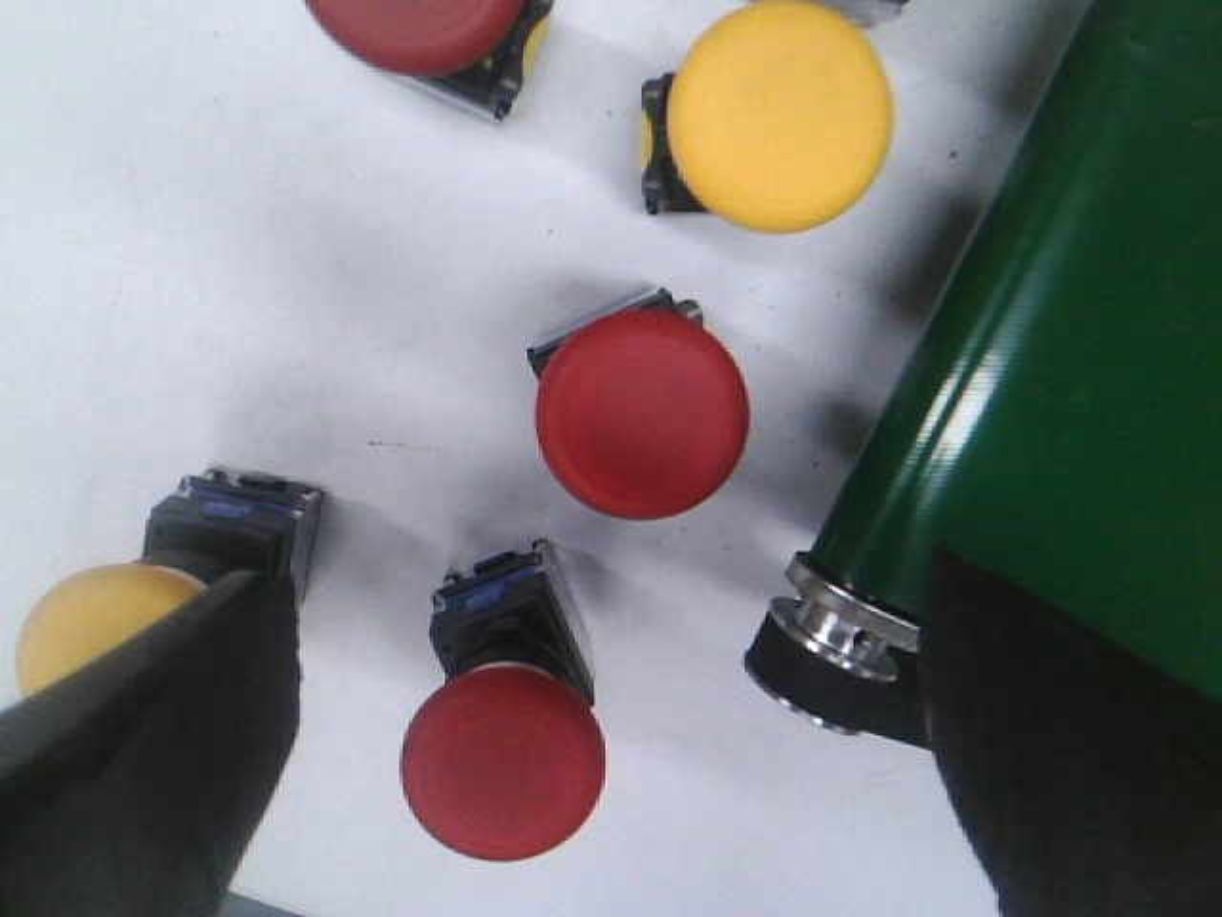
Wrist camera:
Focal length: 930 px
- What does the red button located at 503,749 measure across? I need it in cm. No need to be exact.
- around 4 centimetres
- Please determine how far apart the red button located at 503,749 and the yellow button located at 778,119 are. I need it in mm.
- around 122 millimetres
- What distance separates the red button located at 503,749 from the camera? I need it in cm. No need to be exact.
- around 17 centimetres
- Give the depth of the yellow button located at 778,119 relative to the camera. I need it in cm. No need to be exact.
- around 16 centimetres
